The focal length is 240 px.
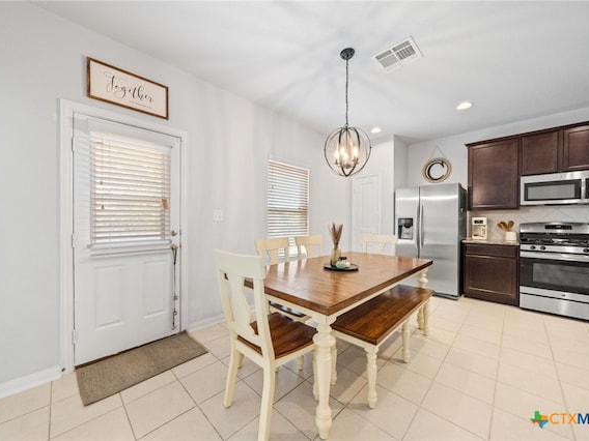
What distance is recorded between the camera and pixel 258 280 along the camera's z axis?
3.89 feet

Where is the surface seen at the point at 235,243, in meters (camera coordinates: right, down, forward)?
(-0.74, 0.29, 2.99)

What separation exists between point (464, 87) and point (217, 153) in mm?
2919

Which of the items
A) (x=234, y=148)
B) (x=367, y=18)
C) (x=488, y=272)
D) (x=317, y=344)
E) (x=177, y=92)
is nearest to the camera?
(x=317, y=344)

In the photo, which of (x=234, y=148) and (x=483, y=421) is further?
(x=234, y=148)

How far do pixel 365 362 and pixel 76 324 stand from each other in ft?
7.85

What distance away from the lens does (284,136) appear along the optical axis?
3.60 metres

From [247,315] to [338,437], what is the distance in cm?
85

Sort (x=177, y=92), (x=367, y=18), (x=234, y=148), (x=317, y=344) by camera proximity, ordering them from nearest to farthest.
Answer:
(x=317, y=344)
(x=367, y=18)
(x=177, y=92)
(x=234, y=148)

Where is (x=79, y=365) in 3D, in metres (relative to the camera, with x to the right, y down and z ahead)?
(-1.74, 1.18, 1.90)

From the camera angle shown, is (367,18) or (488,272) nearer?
(367,18)

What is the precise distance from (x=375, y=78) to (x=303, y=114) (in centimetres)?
116

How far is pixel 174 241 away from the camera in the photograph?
2.47 m

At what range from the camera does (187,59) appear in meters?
2.33

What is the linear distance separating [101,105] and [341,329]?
2.63m

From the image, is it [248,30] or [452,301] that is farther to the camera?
[452,301]

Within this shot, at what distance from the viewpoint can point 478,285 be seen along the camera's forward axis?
3.67 metres

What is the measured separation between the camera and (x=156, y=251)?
7.67 ft

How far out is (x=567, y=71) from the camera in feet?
8.31

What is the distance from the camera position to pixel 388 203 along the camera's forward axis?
14.3 ft

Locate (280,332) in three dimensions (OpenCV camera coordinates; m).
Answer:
(-0.09, 0.72, 1.55)

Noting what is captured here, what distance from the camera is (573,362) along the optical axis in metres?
2.12

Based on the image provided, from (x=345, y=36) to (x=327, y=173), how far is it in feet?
8.01
